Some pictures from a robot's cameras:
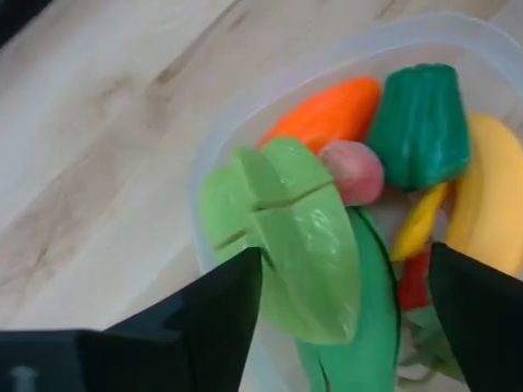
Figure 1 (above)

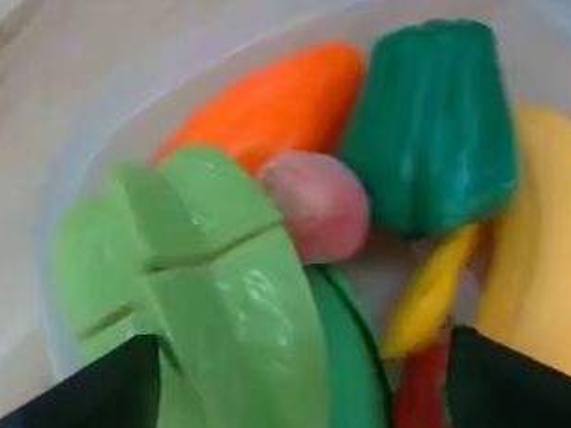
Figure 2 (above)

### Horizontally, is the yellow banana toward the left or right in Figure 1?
Right

